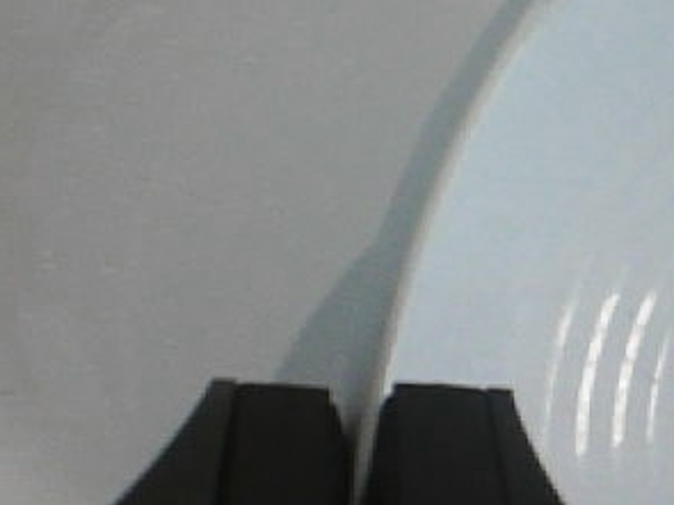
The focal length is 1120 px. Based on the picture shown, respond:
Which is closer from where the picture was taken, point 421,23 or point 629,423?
point 629,423

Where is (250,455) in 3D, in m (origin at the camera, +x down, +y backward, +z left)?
(0.018, -0.102, 0.008)

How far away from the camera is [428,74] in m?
0.226

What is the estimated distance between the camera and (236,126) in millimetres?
210

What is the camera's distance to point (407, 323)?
13.8 cm

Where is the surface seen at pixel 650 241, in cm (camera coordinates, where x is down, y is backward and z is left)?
(-0.2, -15.4, -4.3)

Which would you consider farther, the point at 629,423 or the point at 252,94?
the point at 252,94

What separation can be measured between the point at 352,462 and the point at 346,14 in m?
0.123

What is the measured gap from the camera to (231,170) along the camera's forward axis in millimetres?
211

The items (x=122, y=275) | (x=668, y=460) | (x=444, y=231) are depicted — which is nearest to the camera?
(x=444, y=231)

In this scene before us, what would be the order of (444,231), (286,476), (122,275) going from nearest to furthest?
(286,476), (444,231), (122,275)

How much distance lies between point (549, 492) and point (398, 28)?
0.140m

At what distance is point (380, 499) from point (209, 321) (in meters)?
0.118

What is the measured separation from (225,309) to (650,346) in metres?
0.087

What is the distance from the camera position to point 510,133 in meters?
0.141

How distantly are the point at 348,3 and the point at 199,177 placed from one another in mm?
45

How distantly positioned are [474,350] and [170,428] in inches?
3.43

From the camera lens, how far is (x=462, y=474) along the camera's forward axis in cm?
10.0

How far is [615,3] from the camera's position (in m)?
0.146

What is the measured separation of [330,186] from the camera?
22.0 cm

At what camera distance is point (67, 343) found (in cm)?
20.2

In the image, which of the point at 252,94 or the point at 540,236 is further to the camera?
the point at 252,94

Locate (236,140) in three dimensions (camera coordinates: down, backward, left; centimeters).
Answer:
(-2.1, -21.0, 1.9)
